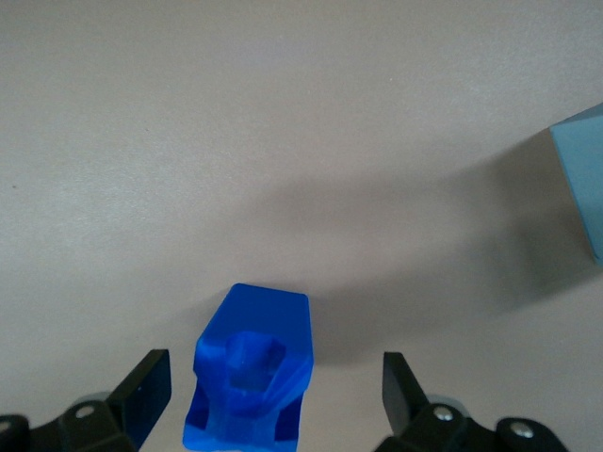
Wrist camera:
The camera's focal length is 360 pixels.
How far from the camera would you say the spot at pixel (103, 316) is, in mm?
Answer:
Close to 217 mm.
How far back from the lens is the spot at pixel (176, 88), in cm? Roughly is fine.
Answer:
It's roughly 20 cm from the lens.
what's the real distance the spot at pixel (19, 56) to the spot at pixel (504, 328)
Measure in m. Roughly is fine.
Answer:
Straight line: 0.32 m.
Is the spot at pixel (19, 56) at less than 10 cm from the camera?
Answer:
No.
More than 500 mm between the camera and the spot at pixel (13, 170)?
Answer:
No.
